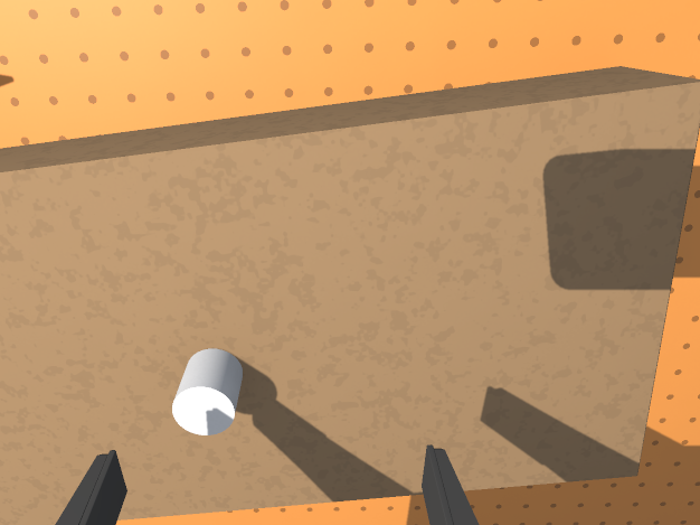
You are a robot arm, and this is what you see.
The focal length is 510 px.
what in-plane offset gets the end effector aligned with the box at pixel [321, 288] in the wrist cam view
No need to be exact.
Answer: Right by 12 millimetres; up by 18 millimetres.
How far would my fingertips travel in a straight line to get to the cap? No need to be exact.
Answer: 34 millimetres.
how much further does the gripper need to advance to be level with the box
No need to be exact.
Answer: 46 millimetres.
